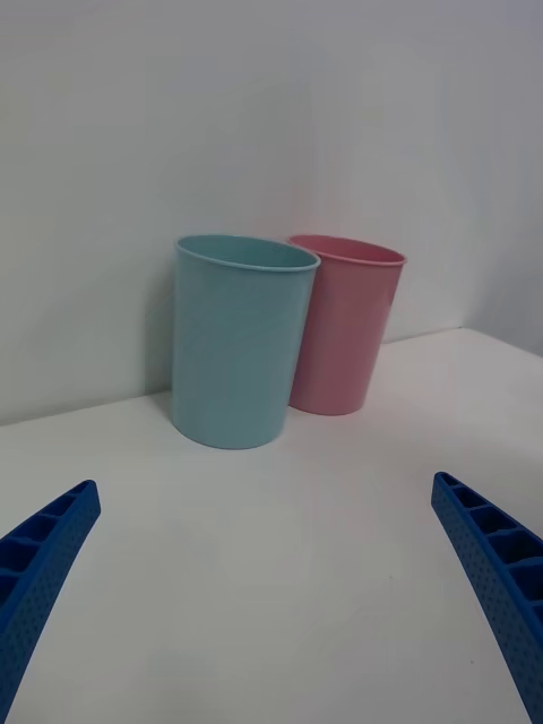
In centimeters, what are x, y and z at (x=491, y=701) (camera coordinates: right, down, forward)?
(14.7, 22.4, 29.2)

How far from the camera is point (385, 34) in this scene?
0.589 metres

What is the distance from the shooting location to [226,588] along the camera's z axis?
354 mm

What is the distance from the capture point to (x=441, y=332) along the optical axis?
1028 mm

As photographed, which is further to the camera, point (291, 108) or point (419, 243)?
point (419, 243)

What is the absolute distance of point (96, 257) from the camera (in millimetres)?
494

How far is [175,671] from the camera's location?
0.290 meters

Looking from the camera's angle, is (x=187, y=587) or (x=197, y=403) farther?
(x=197, y=403)

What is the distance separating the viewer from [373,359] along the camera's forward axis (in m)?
0.647

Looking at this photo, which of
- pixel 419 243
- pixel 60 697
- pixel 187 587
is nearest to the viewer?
pixel 60 697

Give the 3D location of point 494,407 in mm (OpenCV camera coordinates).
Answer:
(369, 71, 725)

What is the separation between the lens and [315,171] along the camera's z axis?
0.619m

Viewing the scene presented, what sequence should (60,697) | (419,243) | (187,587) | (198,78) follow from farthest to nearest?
(419,243) → (198,78) → (187,587) → (60,697)

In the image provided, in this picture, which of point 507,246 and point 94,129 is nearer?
point 94,129

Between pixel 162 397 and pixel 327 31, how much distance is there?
0.509 m

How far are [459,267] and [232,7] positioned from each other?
2.194 ft

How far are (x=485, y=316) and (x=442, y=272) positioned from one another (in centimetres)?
27.2

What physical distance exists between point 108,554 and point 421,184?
2.386ft

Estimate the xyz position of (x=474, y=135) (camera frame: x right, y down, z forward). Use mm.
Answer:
(365, -408, 785)

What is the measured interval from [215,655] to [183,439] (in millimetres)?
267

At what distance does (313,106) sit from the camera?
0.574m

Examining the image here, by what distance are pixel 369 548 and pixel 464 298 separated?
0.758 meters

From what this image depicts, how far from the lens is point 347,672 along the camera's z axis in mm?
299
